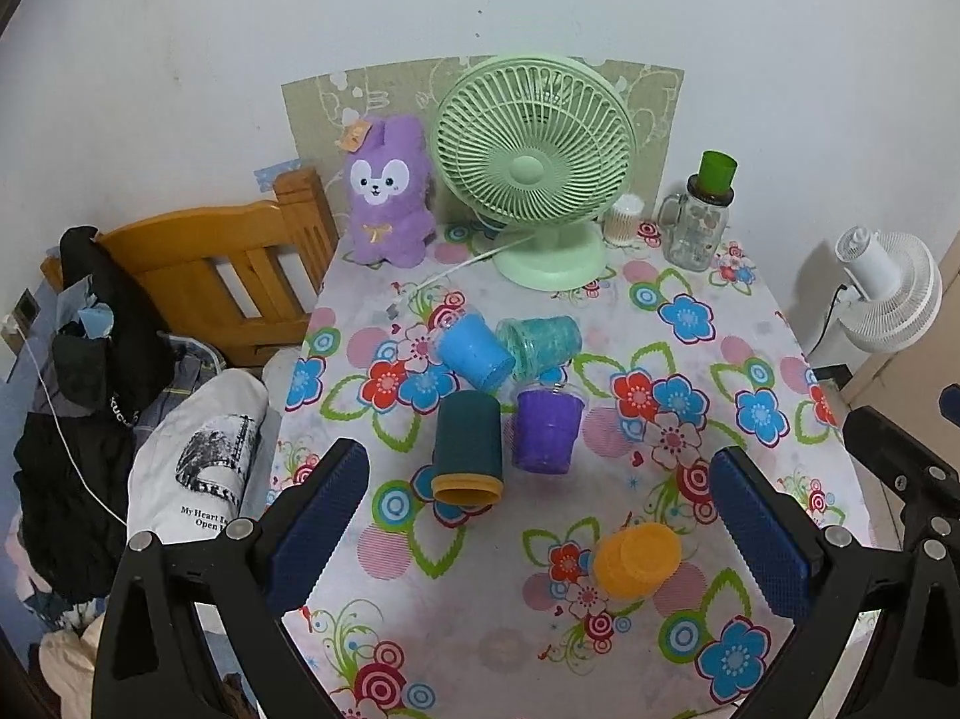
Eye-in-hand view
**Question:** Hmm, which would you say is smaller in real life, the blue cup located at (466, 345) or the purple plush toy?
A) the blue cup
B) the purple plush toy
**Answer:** A

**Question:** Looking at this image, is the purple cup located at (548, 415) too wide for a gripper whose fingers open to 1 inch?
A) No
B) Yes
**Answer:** B

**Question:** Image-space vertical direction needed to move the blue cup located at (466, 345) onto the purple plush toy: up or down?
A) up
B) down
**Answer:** A

